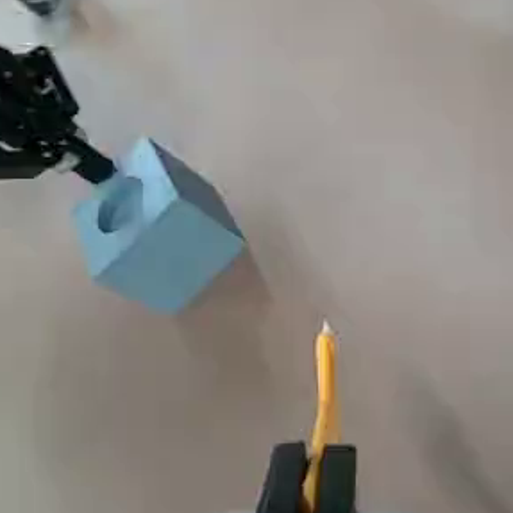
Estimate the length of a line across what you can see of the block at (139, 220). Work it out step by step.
Real size ≈ 11.5 cm
Opposite edges: (100, 184), (207, 283)
Apparent size = √((207 - 100)² + (283 - 184)²) = 146 px
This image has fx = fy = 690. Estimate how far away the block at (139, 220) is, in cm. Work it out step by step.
Depth = focal length · real size / apparent size = 690 · 11.5 / 146 = 54.3 cm
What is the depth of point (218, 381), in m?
0.496
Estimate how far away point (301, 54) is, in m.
0.635
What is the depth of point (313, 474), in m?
0.137
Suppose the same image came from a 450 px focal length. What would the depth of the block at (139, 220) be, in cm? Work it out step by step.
Depth = focal length · real size / apparent size = 450 · 11.5 / 146 = 35.4 cm
